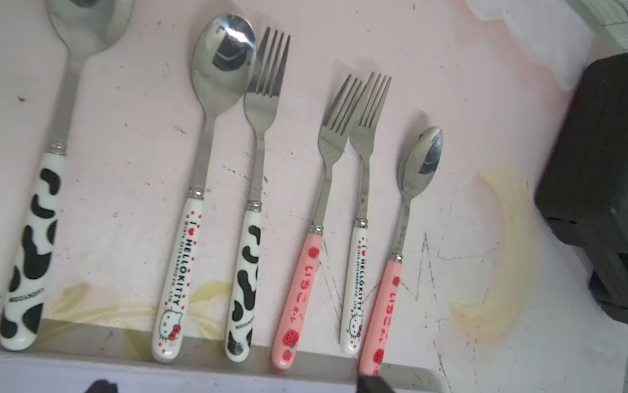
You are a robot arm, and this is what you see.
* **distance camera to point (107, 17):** 6.8 inches
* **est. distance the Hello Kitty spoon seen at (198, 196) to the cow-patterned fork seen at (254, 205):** 1.5 inches
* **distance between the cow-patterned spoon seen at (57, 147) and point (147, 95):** 2.1 inches
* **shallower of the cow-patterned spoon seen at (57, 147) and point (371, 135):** the cow-patterned spoon seen at (57, 147)
